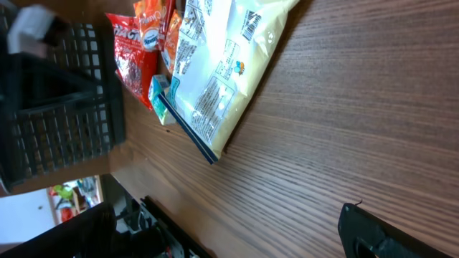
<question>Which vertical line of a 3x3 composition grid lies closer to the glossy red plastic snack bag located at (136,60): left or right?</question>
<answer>Left.</answer>
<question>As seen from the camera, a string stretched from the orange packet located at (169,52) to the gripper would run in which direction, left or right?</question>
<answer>Right.</answer>
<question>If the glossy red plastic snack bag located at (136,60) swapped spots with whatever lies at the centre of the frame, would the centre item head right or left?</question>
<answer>Left.</answer>
